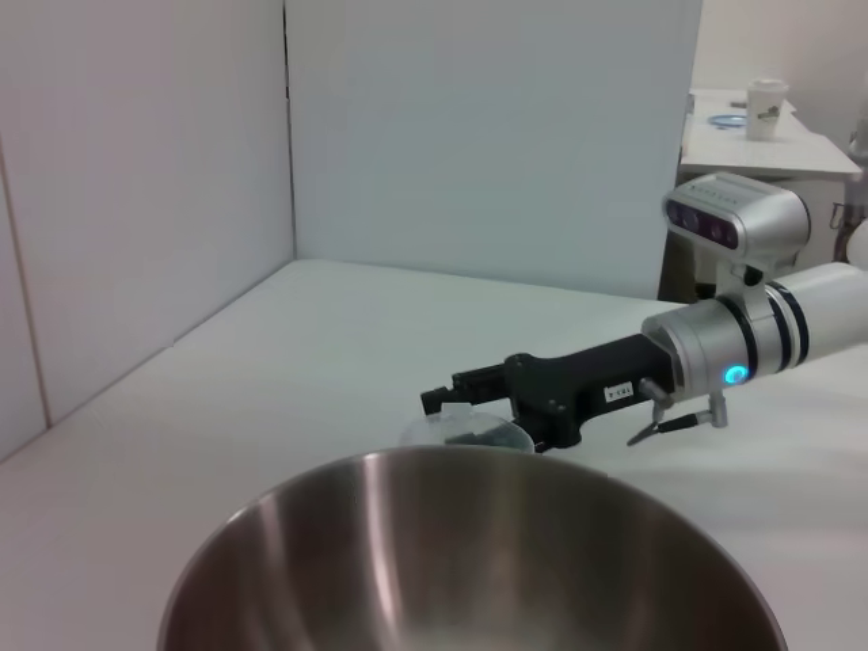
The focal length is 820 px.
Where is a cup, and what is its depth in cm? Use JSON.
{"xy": [766, 109], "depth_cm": 177.8}
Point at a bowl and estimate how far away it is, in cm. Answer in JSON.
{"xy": [461, 555], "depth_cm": 40.6}
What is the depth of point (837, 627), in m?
0.417
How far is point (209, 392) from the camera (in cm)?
63.0
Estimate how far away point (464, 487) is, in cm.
40.7
